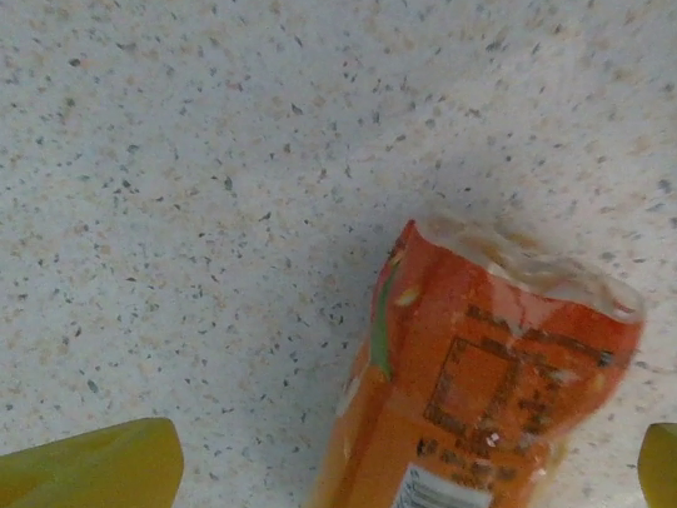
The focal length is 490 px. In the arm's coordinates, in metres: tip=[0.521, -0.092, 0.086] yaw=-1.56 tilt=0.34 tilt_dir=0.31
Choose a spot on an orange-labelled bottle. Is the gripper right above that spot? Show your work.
Orange-labelled bottle: pixel (488, 407)
Where the gripper would land: (412, 423)
Error right in the image ≈ 0.016 m
Error up in the image ≈ 0.005 m
Image right, in the arm's axes = (cos(yaw), sin(yaw)) = (cos(-1.56), sin(-1.56)) = (0.011, -1.000)
Image up, in the arm's axes = (-sin(yaw), cos(yaw)) = (1.000, 0.011)
Move = error right · image right + error up · image up = 0.016 · (0.011, -1.000) + 0.005 · (1.000, 0.011) = (0.005, -0.016) m
Goal = tip + move = (0.521, -0.092) + (0.005, -0.016) = (0.526, -0.108) m
Distance to move = √(0.005² + (-0.016)²) = 0.017 m
Lined up (within 0.02 m)? 0.017 < 0.02, so yes
